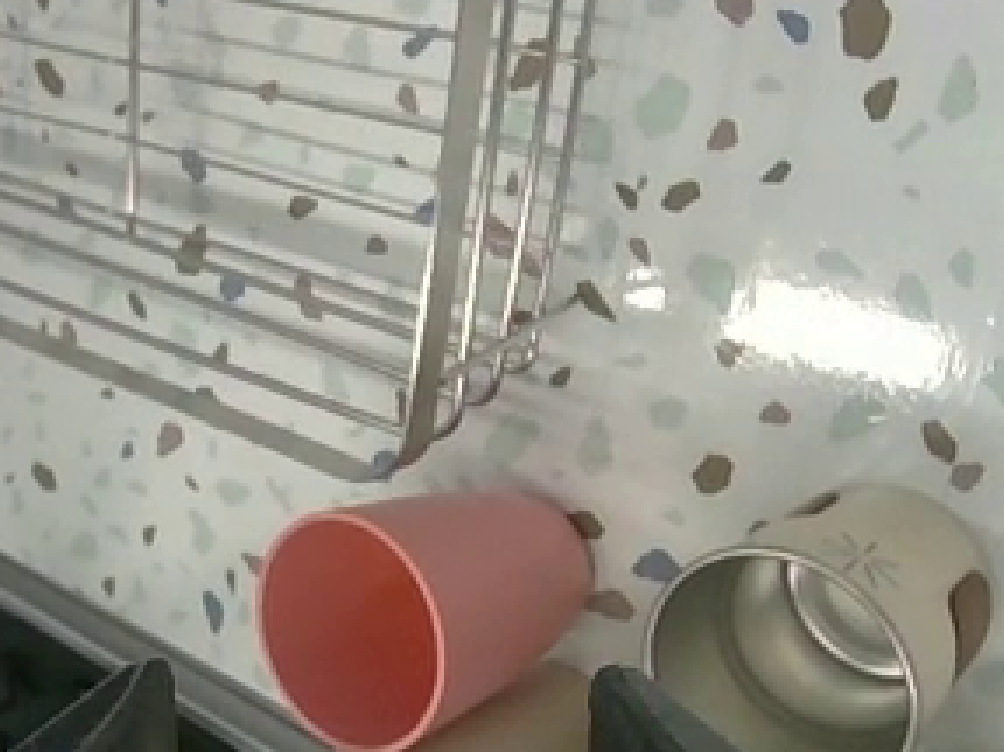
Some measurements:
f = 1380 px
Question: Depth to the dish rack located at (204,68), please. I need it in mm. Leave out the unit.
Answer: 541

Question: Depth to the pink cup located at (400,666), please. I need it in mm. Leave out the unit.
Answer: 465

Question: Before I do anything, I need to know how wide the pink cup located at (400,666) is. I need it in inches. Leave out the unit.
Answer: 2.8

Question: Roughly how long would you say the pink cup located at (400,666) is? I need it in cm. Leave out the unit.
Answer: 11.7

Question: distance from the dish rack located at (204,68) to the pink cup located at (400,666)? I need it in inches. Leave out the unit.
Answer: 9.9

